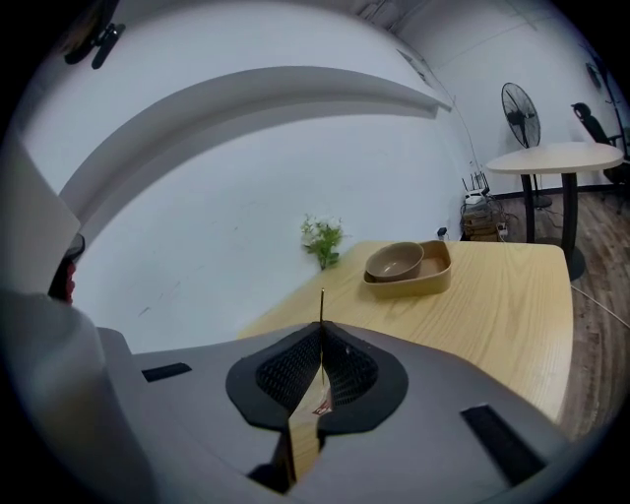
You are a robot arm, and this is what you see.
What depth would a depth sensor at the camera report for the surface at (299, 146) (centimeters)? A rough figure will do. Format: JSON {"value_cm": 51}
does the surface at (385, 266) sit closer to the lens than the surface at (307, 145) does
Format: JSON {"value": true}
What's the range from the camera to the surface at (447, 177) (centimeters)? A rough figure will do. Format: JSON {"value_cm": 109}
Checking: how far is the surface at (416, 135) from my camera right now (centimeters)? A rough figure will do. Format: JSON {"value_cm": 88}
